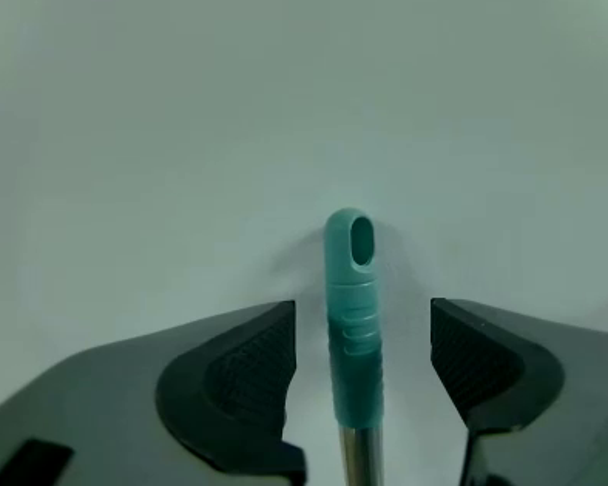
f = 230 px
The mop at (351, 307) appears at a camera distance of 9.3 centimeters.
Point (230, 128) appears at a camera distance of 11.3 centimeters.
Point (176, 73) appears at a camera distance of 11.1 centimeters.
